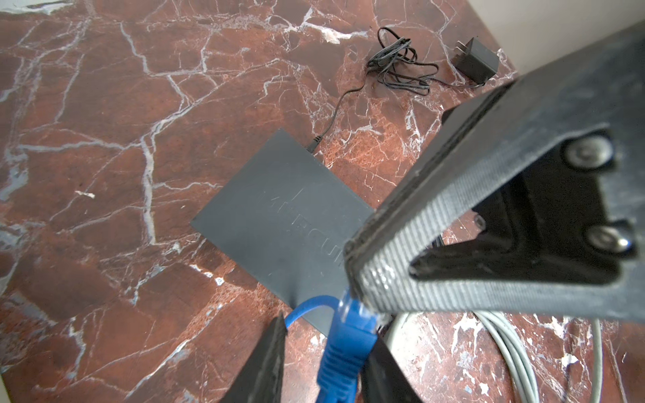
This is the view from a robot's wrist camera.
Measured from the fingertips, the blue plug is 1 inch away.
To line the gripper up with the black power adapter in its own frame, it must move 4 inches up.
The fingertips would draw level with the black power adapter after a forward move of 12 inches.
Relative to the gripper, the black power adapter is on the right.
